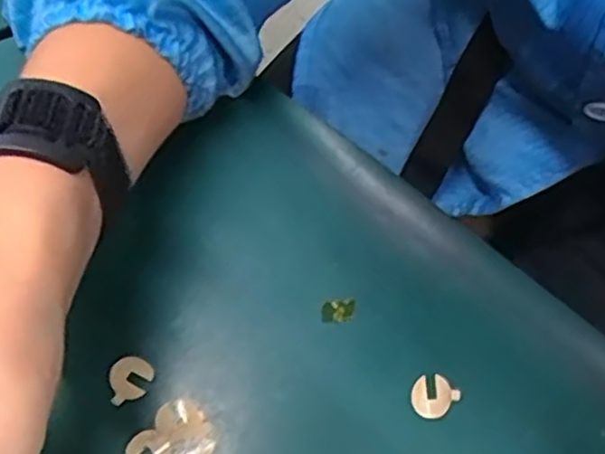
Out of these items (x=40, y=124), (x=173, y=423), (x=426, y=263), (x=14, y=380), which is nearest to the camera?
(x=14, y=380)

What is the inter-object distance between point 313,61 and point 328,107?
0.139 ft

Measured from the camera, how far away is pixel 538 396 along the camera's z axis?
0.937 ft

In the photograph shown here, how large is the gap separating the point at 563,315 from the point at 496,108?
225 mm

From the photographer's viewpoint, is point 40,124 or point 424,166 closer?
point 40,124

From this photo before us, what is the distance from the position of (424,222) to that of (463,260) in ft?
0.08

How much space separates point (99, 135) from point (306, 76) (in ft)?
1.12

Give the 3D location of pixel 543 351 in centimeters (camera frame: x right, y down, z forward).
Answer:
(10.3, 5.3, 29.3)

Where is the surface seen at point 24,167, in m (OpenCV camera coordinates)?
(-0.088, -0.019, 0.223)

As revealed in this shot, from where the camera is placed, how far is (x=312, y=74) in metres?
0.56

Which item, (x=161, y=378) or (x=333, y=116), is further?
(x=333, y=116)

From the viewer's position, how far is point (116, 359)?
0.968ft

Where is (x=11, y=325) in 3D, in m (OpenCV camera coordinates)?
(-0.078, 0.026, 0.190)

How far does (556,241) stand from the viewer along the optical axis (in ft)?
1.71

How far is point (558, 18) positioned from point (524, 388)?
0.541 ft

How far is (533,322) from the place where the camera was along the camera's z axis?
29.8 cm

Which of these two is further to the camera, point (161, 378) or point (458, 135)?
point (458, 135)

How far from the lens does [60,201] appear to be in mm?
221

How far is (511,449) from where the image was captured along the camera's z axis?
27.8cm

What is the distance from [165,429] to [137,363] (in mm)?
30

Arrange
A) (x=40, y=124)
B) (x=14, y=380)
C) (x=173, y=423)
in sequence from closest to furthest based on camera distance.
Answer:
(x=14, y=380) → (x=40, y=124) → (x=173, y=423)

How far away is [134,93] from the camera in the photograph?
10.77 inches

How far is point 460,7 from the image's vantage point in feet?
1.57
